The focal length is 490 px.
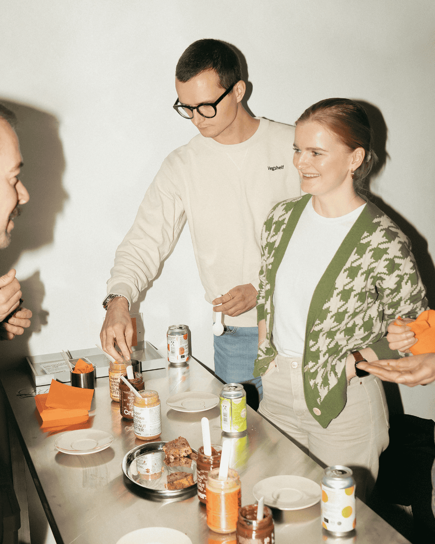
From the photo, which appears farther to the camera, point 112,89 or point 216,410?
point 112,89

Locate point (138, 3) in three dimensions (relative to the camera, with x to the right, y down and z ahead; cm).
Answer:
(-38, -130, 236)

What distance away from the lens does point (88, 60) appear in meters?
2.32

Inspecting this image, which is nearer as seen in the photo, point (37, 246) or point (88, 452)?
point (88, 452)

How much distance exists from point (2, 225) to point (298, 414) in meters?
1.15

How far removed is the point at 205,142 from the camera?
2266mm

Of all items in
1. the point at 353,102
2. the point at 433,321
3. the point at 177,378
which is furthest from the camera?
the point at 177,378

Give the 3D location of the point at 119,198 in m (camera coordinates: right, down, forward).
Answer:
(-0.50, -0.38, 2.49)

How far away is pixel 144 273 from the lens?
7.27ft

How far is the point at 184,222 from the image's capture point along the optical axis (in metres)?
2.48

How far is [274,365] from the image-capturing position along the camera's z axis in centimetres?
178

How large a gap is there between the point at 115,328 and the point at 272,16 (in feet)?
6.27

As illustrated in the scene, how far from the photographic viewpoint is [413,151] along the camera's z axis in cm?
309

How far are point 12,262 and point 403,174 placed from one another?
2.36 meters

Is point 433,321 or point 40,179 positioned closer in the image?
point 433,321

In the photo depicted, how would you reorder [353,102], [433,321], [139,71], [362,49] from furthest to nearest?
[362,49], [139,71], [353,102], [433,321]

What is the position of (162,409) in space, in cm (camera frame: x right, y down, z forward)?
(-20, 49, 173)

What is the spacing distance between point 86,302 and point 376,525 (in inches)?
70.9

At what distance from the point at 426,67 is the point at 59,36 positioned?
7.14ft

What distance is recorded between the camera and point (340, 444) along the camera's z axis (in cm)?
162

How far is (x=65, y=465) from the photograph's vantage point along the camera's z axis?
1379 mm

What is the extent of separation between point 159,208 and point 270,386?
98 cm

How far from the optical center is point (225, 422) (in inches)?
58.5
